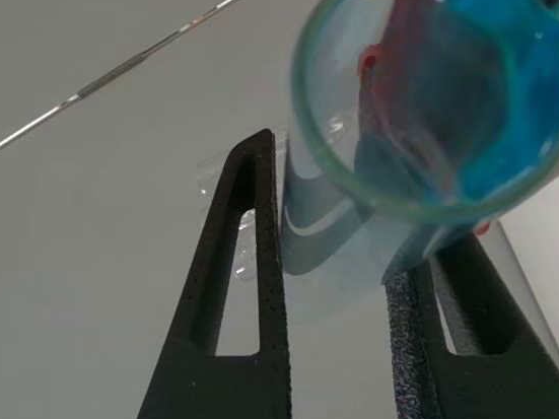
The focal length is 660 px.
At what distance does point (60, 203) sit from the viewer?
1.301ft

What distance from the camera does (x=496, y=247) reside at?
502 millimetres

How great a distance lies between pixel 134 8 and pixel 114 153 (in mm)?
87

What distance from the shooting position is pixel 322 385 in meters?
0.493

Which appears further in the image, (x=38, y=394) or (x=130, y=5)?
(x=38, y=394)

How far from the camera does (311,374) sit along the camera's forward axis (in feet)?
1.602

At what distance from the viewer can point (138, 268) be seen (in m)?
0.423

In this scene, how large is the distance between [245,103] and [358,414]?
0.259 meters

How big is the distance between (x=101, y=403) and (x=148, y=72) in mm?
224

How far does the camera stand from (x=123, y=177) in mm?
402

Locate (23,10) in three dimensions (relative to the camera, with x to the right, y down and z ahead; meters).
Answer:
(-0.142, -0.111, 0.356)

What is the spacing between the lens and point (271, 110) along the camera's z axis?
1.364ft

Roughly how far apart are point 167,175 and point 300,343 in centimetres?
16.1

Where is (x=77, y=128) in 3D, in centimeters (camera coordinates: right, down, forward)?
(-12.0, -4.8, 38.5)

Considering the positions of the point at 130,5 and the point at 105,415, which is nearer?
the point at 130,5

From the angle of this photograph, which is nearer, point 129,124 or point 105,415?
point 129,124

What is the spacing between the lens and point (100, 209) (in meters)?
0.404

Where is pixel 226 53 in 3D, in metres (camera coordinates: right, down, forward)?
(-0.032, -0.096, 0.396)

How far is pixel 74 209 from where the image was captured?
400 mm

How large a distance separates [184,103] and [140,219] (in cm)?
7.8

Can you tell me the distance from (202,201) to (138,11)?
0.406 feet
